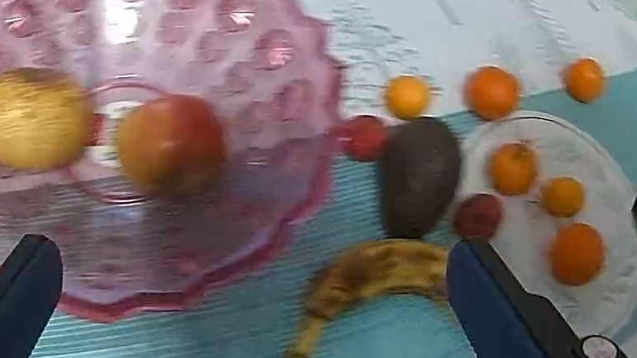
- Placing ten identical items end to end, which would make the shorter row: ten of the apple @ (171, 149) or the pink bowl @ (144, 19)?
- The apple.
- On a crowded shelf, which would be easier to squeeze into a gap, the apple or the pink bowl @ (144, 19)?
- The apple.
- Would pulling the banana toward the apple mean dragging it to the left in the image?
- Yes.
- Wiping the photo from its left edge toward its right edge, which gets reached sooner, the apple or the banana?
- The apple.
